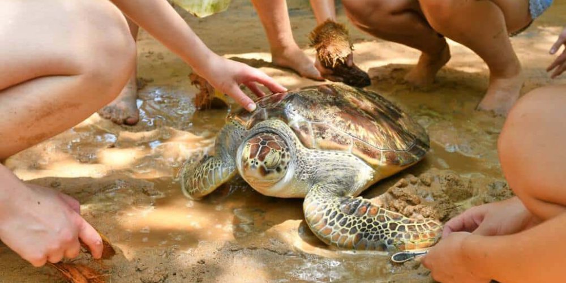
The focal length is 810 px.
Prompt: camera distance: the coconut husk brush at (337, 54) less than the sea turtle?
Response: no

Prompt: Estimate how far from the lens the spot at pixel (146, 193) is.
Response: Around 175 cm.

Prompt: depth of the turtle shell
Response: 177 cm or so.

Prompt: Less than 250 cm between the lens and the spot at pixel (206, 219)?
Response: yes

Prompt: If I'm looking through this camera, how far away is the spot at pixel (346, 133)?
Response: 175 cm.

